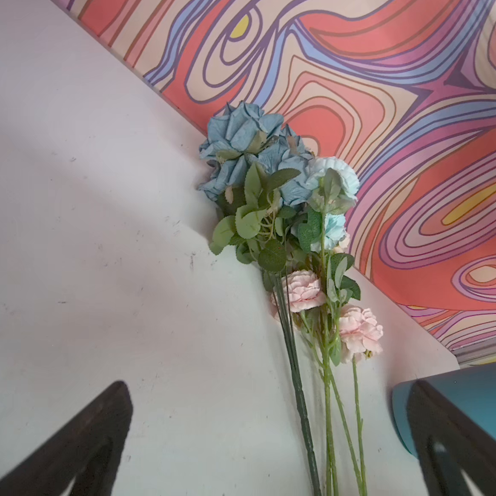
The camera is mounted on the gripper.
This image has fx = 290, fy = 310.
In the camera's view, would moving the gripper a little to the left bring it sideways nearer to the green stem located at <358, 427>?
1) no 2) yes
1

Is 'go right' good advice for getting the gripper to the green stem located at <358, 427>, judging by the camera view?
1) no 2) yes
2

